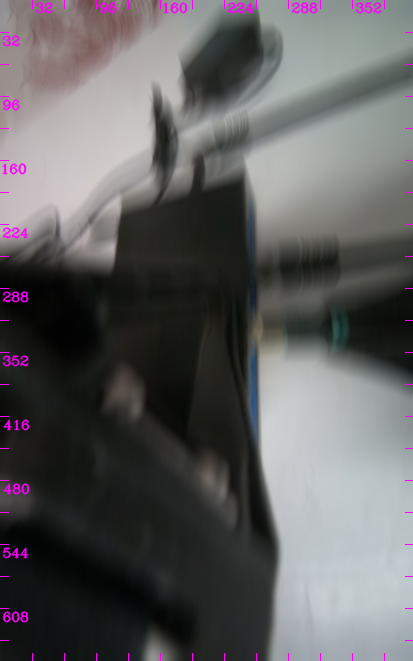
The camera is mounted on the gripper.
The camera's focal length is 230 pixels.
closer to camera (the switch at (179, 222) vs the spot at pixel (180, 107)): The switch at (179, 222).
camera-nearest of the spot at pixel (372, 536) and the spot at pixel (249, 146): The spot at pixel (372, 536).
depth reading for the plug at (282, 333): 9.1 centimetres.
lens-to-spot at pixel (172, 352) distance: 9.9 centimetres.
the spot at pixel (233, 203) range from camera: 10.8 centimetres.
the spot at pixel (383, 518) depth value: 8.1 centimetres.
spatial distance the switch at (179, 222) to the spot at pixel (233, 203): 2.6 centimetres.
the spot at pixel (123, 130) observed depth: 22.4 centimetres.
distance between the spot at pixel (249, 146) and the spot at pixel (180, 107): 9.4 centimetres.
